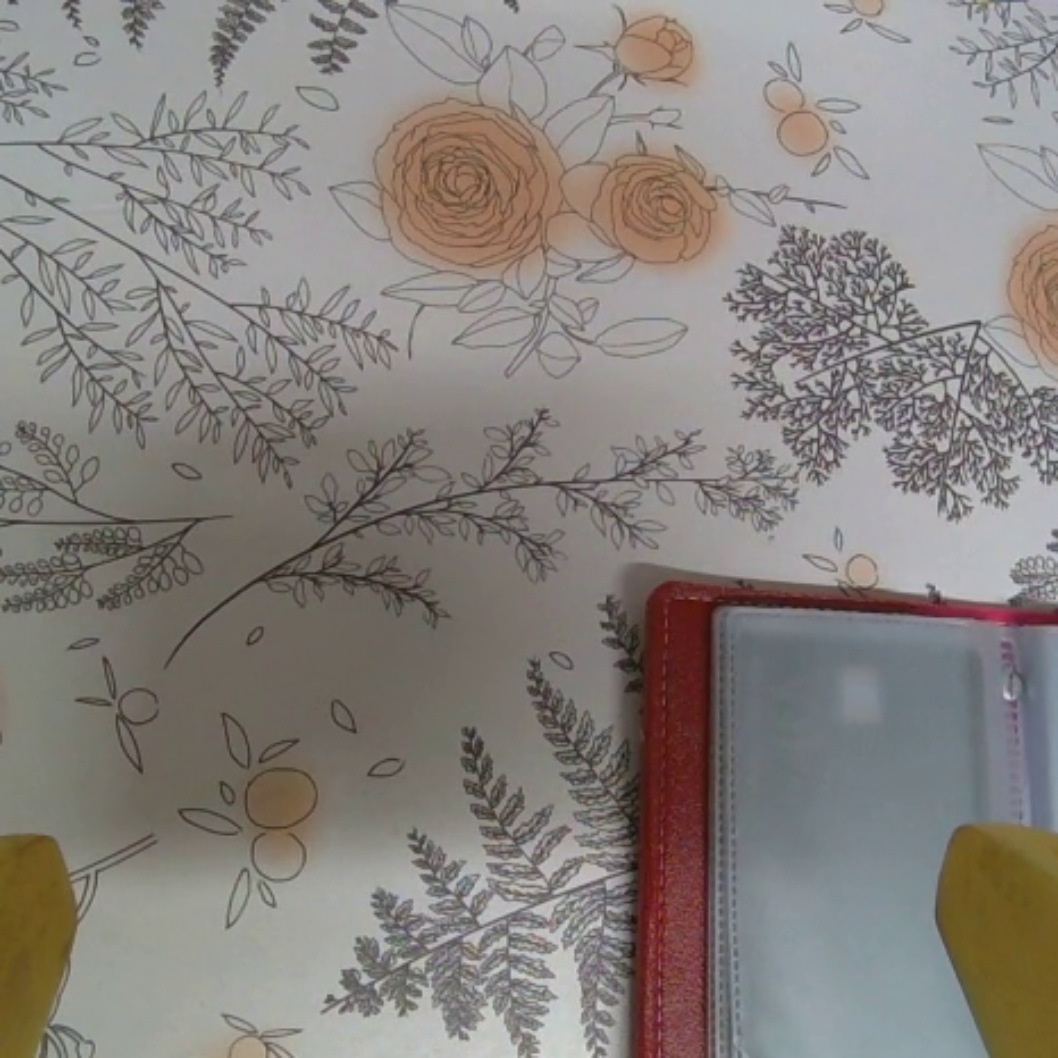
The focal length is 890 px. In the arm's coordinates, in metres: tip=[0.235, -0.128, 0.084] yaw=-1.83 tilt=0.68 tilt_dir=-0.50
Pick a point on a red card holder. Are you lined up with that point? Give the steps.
Red card holder: pixel (673, 981)
Spot straight below the gripper: (431, 810)
Error right in the image ≈ 0.043 m
Error up in the image ≈ -0.031 m
Image right, in the arm's axes = (cos(yaw), sin(yaw)) = (cos(-1.83), sin(-1.83)) = (-0.256, -0.967)
Image up, in the arm's axes = (-sin(yaw), cos(yaw)) = (0.967, -0.256)
Move = error right × image right + error up × image up = 0.043 × (-0.256, -0.967) + (-0.031) × (0.967, -0.256) = (-0.041, -0.034) m
Target = tip + move = (0.235, -0.128) + (-0.041, -0.034) = (0.194, -0.162) m
Length of the move = √((-0.041)² + (-0.034)²) = 0.053 m
Lined up (within 0.02 m)? 0.053 ≥ 0.02, so no
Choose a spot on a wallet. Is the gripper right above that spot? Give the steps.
Wallet: pixel (829, 732)
Spot straight below the gripper: (431, 810)
Error right in the image ≈ 0.074 m
Error up in the image ≈ 0.013 m
Image right, in the arm's axes = (cos(yaw), sin(yaw)) = (cos(-1.83), sin(-1.83)) = (-0.256, -0.967)
Image up, in the arm's axes = (-sin(yaw), cos(yaw)) = (0.967, -0.256)
Move = error right × image right + error up × image up = 0.074 × (-0.256, -0.967) + 0.013 × (0.967, -0.256) = (-0.006, -0.075) m
Target = tip + move = (0.235, -0.128) + (-0.006, -0.075) = (0.229, -0.203) m
Length of the move = √((-0.006)² + (-0.075)²) = 0.075 m
Lined up (within 0.02 m)? 0.075 ≥ 0.02, so no
